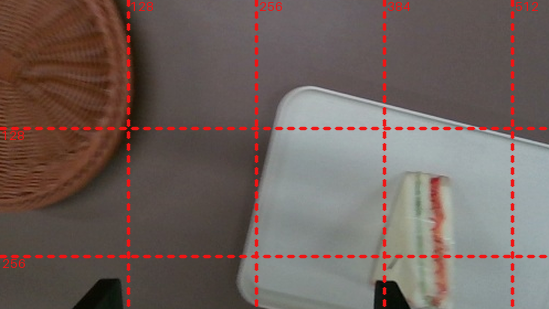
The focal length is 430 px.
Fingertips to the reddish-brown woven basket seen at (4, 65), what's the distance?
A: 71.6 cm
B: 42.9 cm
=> B
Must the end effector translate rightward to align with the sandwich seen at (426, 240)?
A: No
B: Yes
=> B
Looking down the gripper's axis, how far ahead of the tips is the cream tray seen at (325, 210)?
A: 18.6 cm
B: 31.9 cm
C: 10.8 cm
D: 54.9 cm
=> B
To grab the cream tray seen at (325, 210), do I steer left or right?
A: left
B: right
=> B
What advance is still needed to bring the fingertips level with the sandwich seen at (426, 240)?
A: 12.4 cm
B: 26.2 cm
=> B
